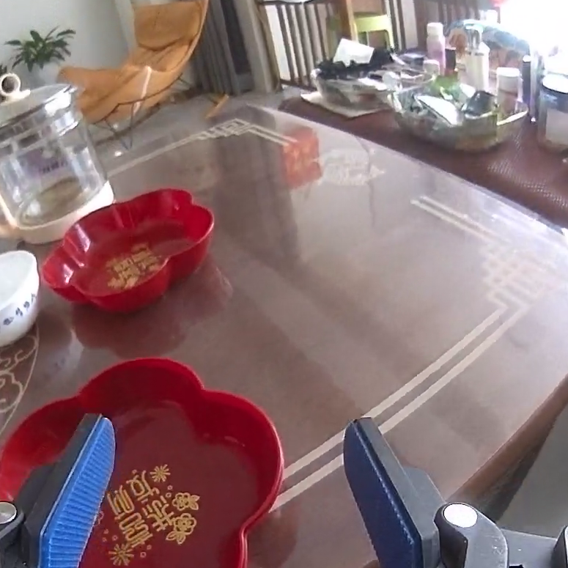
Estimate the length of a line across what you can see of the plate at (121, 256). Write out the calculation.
Real size ≈ 16.7 cm
Edge pixels: (54, 291), (211, 213)
Apparent size = √((211 - 54)² + (291 - 213)²) = 175 px
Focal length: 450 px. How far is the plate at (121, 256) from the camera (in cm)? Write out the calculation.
Depth = focal length · real size / apparent size = 450 · 16.7 / 175 = 42.9 cm
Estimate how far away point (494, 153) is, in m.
0.594
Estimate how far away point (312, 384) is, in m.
0.303
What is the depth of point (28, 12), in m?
2.208
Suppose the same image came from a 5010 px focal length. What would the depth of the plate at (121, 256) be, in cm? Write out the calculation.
Depth = focal length · real size / apparent size = 5010 · 16.7 / 175 = 478.1 cm
